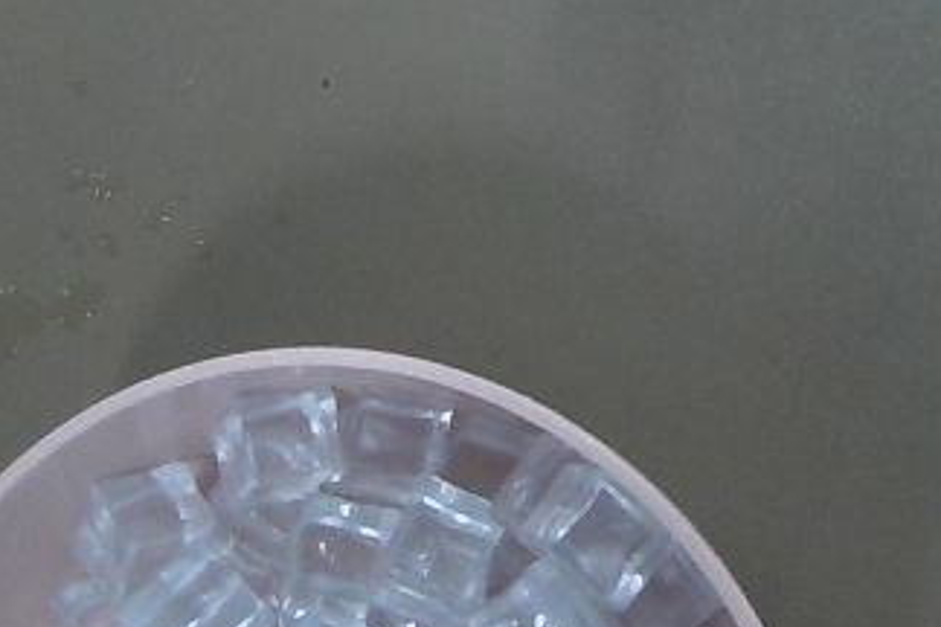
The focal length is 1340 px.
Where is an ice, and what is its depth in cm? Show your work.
Pixel: (582, 521)
Endpoints: (544, 493), (646, 570)
Size in the image = sqrt((646 - 544)**2 + (570 - 493)**2) = 128 px
Actual size ~ 2.7 cm
Depth = focal length * actual size / size in the image = 1340 * 2.7 / 128 = 28.3 cm
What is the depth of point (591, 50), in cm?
36.1
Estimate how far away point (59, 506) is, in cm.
29.3
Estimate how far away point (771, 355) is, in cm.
34.4
